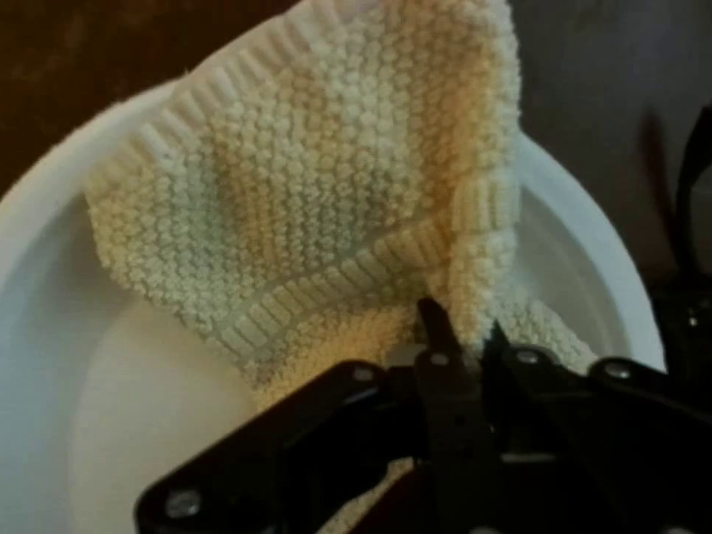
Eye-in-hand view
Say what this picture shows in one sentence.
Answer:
A black robotic gripper is at a cream-coloured, textured cloth that lies partly inside a round white bowl-like container.
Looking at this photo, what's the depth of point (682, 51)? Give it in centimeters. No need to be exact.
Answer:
20 cm from the camera.
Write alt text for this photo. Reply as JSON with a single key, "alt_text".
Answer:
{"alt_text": "A black gripper at a cream textured cloth in a round white container"}
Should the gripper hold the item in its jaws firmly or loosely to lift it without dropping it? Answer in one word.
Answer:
Firmly
